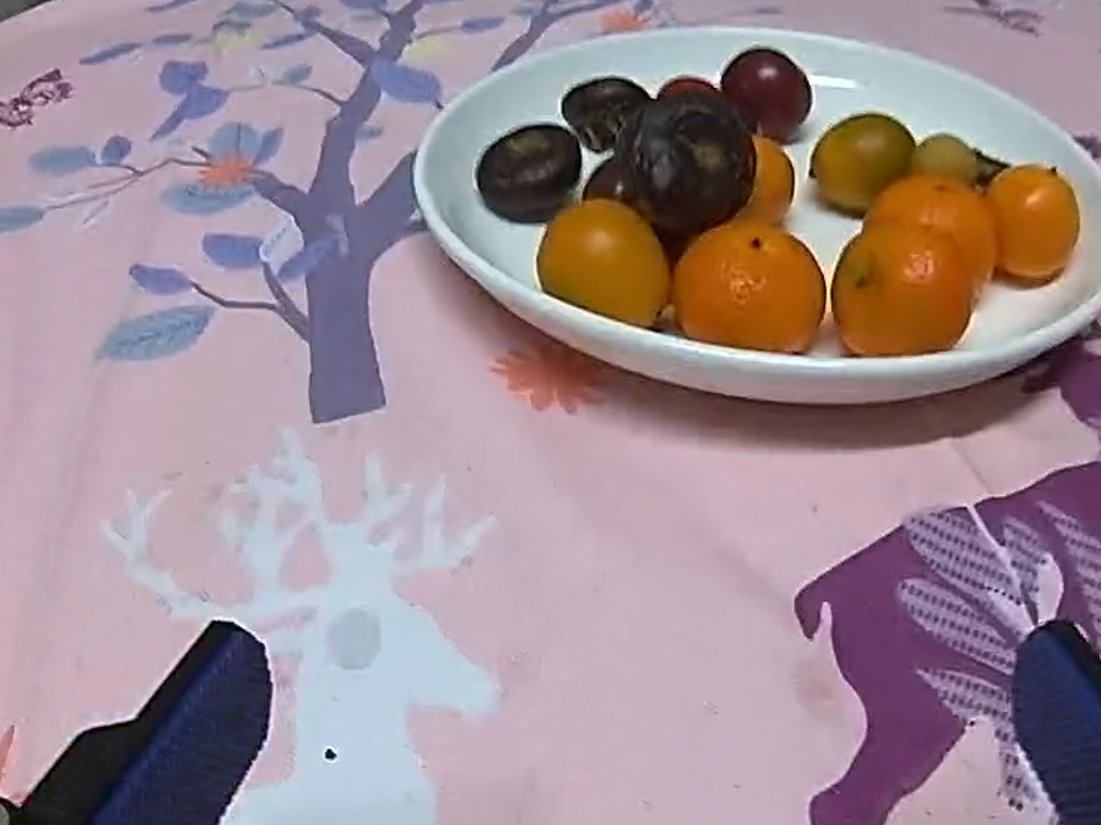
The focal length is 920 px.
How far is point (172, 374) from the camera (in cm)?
26.9
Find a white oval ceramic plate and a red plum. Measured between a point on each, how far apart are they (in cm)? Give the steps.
White oval ceramic plate: pixel (949, 97), depth ≈ 38.4 cm
Red plum: pixel (768, 94), depth ≈ 36.4 cm
Offset across the image ≈ 8.7 cm
Depth offset = 38.4 - 36.4 = 2.0 cm
Straight-line distance = √(offset across the image² + depth offset²) = √(8.7² + 2.0²) = 8.9 cm
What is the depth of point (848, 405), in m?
0.264
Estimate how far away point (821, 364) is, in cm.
22.2
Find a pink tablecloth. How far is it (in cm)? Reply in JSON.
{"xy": [651, 590], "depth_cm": 21.4}
